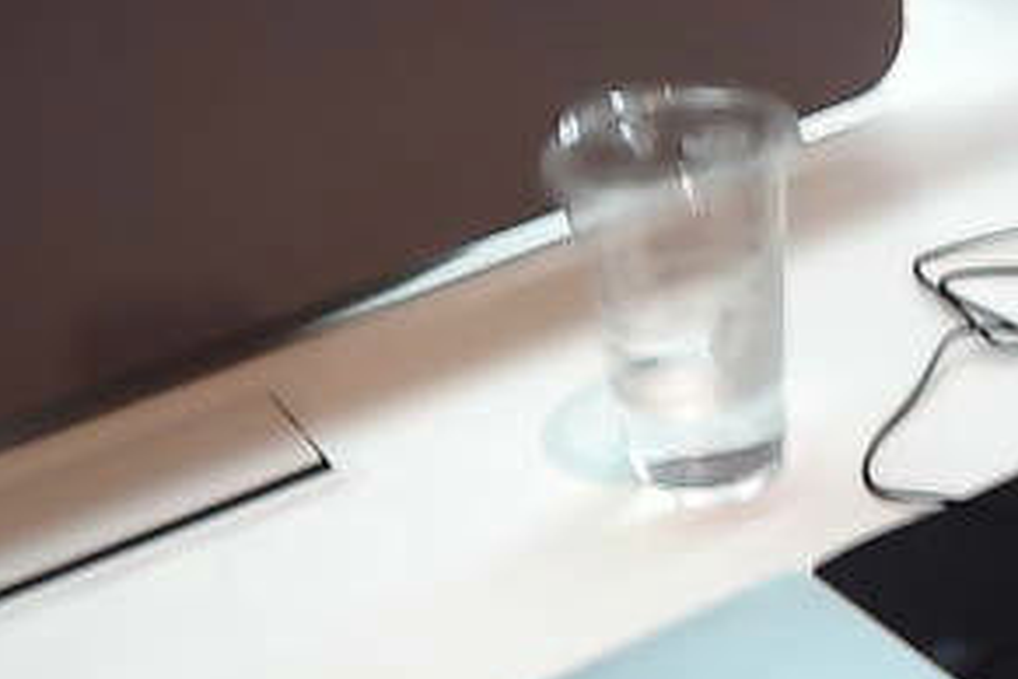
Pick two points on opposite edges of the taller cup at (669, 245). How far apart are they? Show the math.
Physical size ≈ 15.9 cm
Endpoints: (669, 89), (669, 491)
Size in the image = 491 − 89 = 402 px
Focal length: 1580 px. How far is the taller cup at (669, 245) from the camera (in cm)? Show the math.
Distance = focal length × physical size / size in the image = 1580 × 15.9 / 402 = 62.5 cm
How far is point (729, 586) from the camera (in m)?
0.602
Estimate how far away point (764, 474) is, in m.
0.649
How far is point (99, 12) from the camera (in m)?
0.721
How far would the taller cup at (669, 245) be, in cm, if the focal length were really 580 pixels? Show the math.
Distance = focal length × physical size / size in the image = 580 × 15.9 / 402 = 22.9 cm
